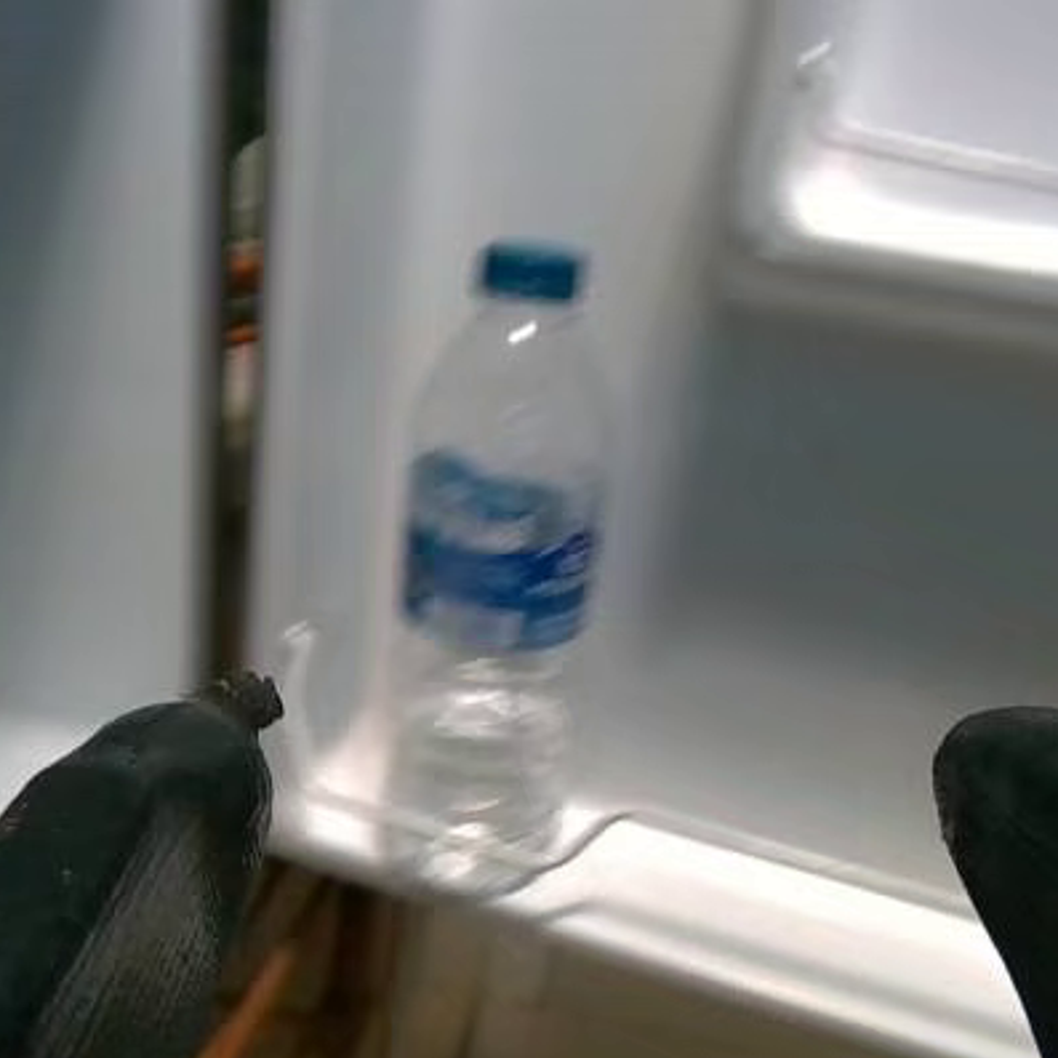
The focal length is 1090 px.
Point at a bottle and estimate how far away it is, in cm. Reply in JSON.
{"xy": [497, 670], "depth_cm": 37.0}
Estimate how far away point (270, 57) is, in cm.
35.4
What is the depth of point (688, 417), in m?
0.377
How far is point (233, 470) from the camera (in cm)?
41.3
